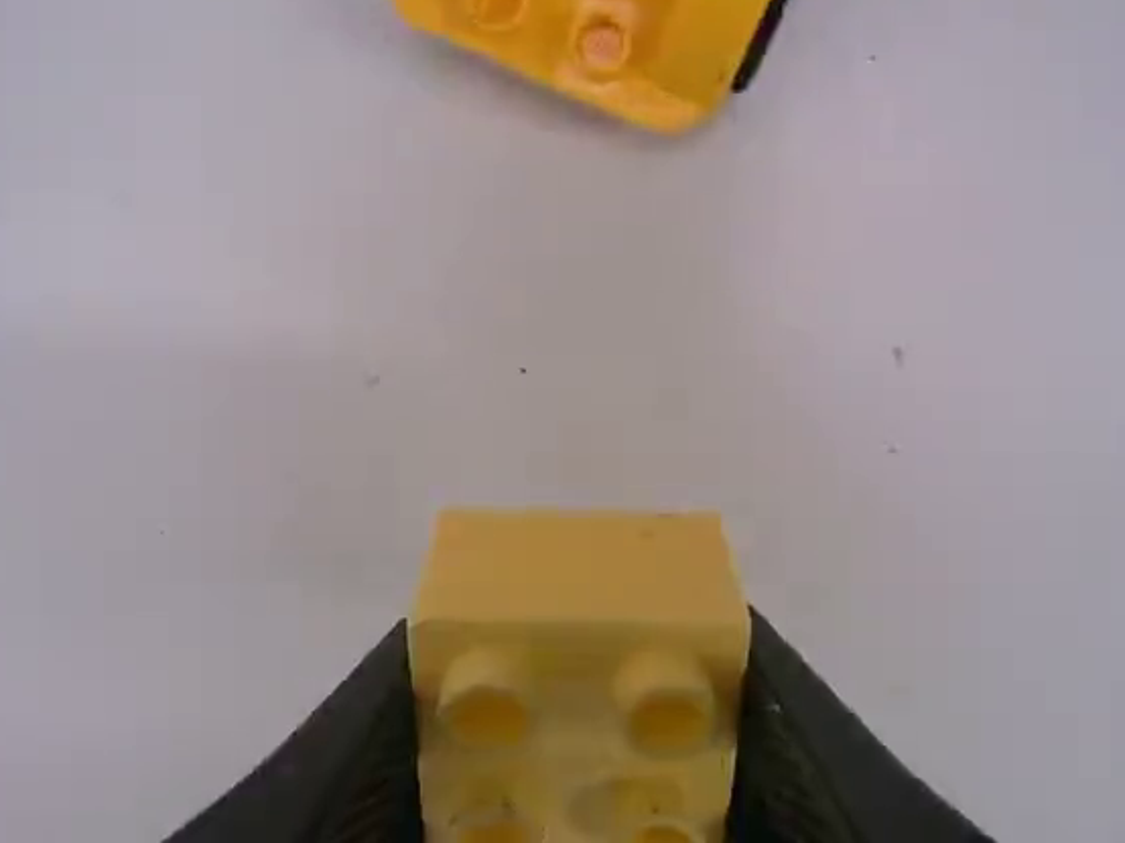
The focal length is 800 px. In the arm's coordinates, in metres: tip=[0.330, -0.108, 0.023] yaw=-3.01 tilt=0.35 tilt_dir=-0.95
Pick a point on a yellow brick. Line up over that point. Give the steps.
Yellow brick: at (579, 640)
Spot straight below the gripper: (580, 651)
Error right in the image: about 0.003 m
Error up in the image: about 0.010 m
Image right, in the arm's axes = (cos(yaw), sin(yaw)) = (cos(-3.01), sin(-3.01)) = (-0.991, -0.131)
Image up, in the arm's axes = (-sin(yaw), cos(yaw)) = (0.131, -0.991)
Move = error right * image right + error up * image up = 0.003 * (-0.991, -0.131) + 0.010 * (0.131, -0.991) = (-0.002, -0.010) m
New position = tip + move = (0.330, -0.108) + (-0.002, -0.010) = (0.328, -0.118) m
Distance to move = sqrt((-0.002)^2 + (-0.010)^2) = 0.010 m
Lined up before the move (within 0.02 m)? 0.010 < 0.02, so yes
